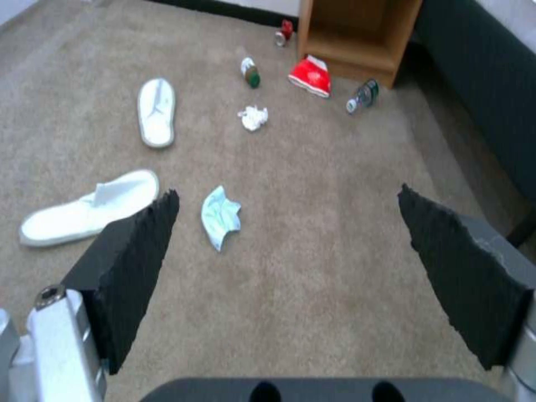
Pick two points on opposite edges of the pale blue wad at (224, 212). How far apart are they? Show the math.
Actual size ~ 9.6 cm
Edge pixels: (205, 231), (235, 202)
Apparent size = sqrt((235 - 205)**2 + (231 - 202)**2) = 42 px
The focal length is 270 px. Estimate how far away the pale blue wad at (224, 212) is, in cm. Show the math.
Depth = focal length * actual size / apparent size = 270 * 9.6 / 42 = 61.7 cm
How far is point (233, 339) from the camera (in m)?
0.505
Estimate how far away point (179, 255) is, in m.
0.583
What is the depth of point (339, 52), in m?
1.092
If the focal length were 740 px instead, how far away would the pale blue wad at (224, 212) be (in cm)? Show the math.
Depth = focal length * actual size / apparent size = 740 * 9.6 / 42 = 169.1 cm
